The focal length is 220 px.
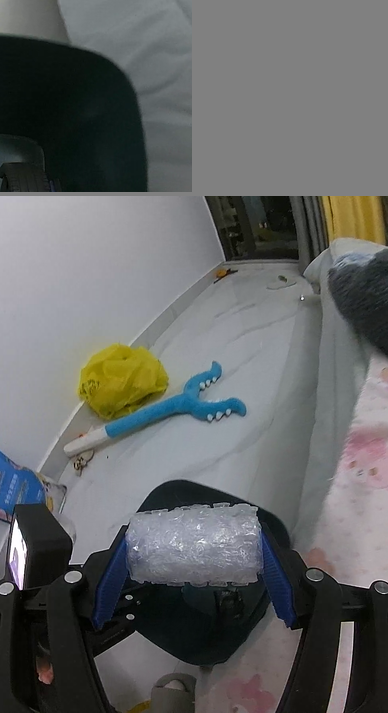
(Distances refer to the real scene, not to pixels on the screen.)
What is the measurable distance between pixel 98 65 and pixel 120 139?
3.44 inches

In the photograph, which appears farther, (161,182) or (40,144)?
(40,144)

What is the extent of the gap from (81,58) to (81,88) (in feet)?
0.171

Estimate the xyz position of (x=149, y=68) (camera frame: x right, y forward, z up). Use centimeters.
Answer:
(5.8, 23.3, 3.0)

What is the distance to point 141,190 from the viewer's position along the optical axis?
209mm

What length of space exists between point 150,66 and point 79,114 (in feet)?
0.454

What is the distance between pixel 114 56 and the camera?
274 millimetres

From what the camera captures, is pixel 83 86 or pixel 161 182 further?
pixel 83 86

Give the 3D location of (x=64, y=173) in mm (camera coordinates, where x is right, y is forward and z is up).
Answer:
(-53, 378, -137)

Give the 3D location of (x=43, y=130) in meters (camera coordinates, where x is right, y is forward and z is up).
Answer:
(-0.101, 0.420, -0.067)

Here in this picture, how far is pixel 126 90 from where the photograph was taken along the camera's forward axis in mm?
252

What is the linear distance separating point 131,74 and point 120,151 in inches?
3.46

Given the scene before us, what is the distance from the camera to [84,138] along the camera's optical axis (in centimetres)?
32.7

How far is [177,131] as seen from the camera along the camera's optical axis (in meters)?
0.195

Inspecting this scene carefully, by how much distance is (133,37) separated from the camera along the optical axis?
0.249 m

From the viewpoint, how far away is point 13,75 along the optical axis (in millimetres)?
259

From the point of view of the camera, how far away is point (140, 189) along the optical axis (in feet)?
0.689

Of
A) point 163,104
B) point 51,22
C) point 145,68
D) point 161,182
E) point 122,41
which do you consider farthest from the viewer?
point 51,22

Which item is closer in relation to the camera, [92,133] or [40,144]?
[92,133]

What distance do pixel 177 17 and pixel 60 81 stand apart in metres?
0.162

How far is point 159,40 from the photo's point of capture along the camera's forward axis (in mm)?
222

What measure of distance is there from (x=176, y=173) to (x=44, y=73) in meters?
0.184

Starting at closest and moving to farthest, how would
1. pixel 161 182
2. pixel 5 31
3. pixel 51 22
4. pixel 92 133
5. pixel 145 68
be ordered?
1. pixel 161 182
2. pixel 145 68
3. pixel 92 133
4. pixel 5 31
5. pixel 51 22
